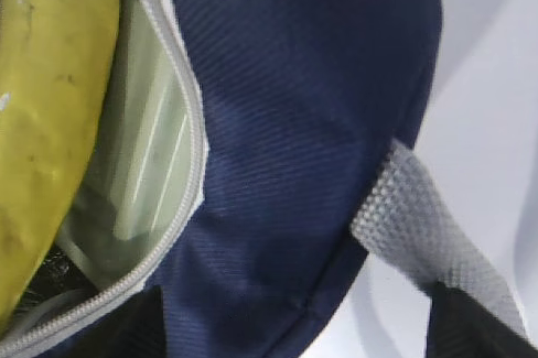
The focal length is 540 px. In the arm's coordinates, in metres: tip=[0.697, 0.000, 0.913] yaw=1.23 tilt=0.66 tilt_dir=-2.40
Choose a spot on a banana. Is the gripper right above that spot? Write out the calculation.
Banana: at (31, 144)
Where the gripper would land: (437, 249)
Gap right in the image: about -0.093 m
Gap up in the image: about 0.040 m
Image right, in the arm's axes = (cos(yaw), sin(yaw)) = (cos(1.23), sin(1.23)) = (0.334, 0.942)
Image up, in the arm's axes = (-sin(yaw), cos(yaw)) = (-0.942, 0.334)
Move = gap right * image right + gap up * image up = -0.093 * (0.334, 0.942) + 0.040 * (-0.942, 0.334) = (-0.069, -0.074) m
Target = tip + move = (0.697, 0.000) + (-0.069, -0.074) = (0.628, -0.074) m
Length of the move = sqrt((-0.069)^2 + (-0.074)^2) = 0.101 m
Lined up (within 0.02 m)? 0.101 >= 0.02, so no
